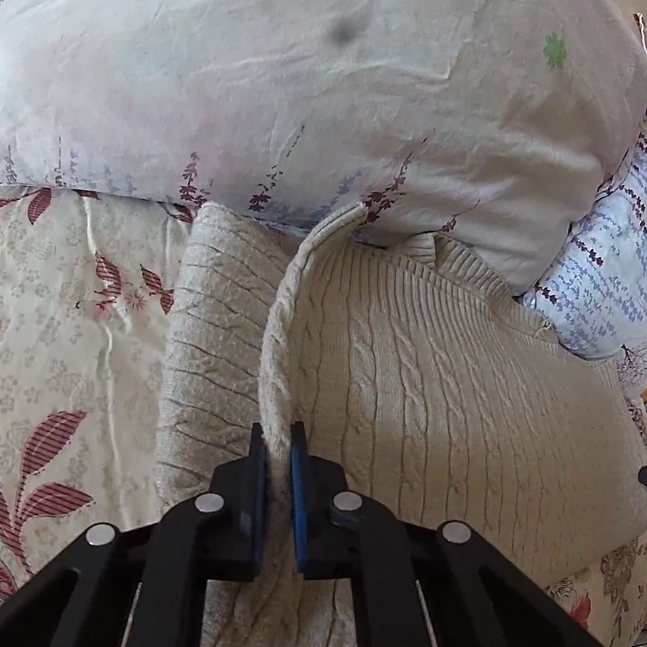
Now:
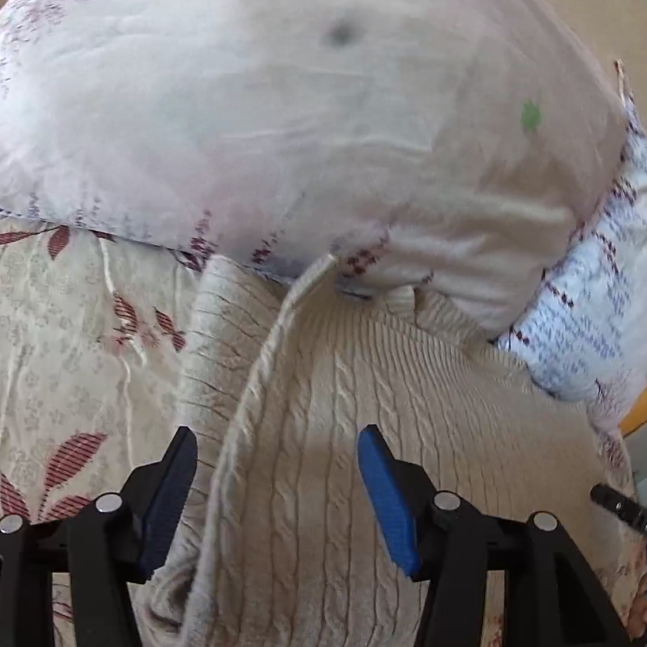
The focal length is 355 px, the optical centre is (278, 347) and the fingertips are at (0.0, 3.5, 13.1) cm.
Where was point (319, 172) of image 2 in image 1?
[318, 103]
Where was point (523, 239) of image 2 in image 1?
[550, 186]
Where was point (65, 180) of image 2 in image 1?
[38, 138]
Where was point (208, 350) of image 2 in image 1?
[198, 308]
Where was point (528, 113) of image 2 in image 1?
[551, 46]
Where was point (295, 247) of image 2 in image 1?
[296, 189]
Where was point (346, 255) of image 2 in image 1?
[358, 198]
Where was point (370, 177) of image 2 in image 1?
[379, 107]
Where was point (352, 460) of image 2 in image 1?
[372, 424]
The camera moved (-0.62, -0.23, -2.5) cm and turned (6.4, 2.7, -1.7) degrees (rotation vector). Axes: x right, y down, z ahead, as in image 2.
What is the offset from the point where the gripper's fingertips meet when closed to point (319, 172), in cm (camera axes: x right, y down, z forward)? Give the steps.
Same point in image 1: (318, 103)
Lens distortion: too large to triangulate
Depth ~ 16.2 cm
Right of the camera ~ 2.1 cm
Down from the camera ~ -8.8 cm
Offset = (right, down, depth) - fingertips = (2.1, -8.8, 16.2) - (0.0, 3.5, 13.1) = (2.1, -12.3, 3.1) cm
Between the fingers? no
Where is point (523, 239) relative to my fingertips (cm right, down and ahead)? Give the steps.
Same point in image 1: (550, 186)
Lens distortion: too large to triangulate
Depth ~ 21.7 cm
Right of the camera ~ 19.0 cm
Down from the camera ~ -8.4 cm
Offset = (right, down, depth) - fingertips = (19.0, -8.4, 21.7) - (0.0, 3.5, 13.1) = (19.0, -11.9, 8.6) cm
Between the fingers? no
